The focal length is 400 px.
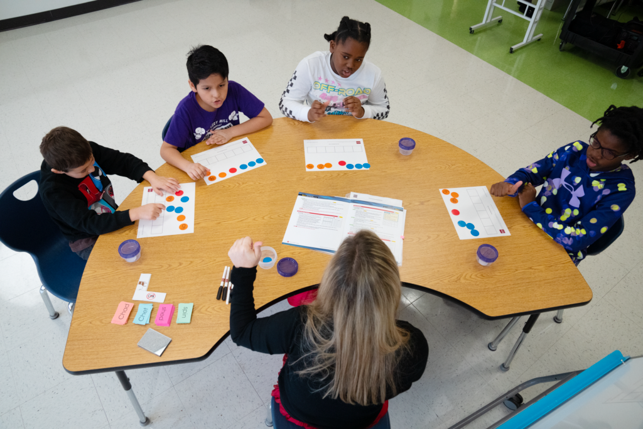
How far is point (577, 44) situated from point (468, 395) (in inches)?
146

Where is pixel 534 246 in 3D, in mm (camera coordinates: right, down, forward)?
(822, 123, 1529)

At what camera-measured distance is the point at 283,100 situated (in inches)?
80.8

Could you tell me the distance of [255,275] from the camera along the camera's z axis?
1.23 meters

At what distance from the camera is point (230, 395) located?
5.87 ft

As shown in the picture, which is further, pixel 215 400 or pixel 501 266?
pixel 215 400

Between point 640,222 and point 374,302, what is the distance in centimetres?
253

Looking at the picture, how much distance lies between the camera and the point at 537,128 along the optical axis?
3174 mm

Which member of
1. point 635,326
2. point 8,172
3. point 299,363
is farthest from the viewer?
point 8,172

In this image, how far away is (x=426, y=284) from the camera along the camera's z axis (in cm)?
140

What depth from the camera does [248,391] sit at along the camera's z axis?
1.80 m

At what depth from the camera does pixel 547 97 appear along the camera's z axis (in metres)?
3.49

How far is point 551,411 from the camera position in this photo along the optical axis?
3.38 ft

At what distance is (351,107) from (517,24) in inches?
143

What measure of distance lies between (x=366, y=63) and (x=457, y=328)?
1440 millimetres

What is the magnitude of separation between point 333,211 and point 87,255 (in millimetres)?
1070

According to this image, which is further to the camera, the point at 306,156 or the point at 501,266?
the point at 306,156

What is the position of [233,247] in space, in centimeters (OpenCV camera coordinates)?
(-27, 10, 120)

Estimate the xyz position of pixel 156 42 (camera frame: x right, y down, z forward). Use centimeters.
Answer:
(-163, -170, 393)

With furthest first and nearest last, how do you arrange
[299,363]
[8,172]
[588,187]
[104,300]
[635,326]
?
1. [8,172]
2. [635,326]
3. [588,187]
4. [104,300]
5. [299,363]

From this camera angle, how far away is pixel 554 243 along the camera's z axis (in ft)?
5.08

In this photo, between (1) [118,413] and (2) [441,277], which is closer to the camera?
(2) [441,277]

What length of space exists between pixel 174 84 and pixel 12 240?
2.24 meters
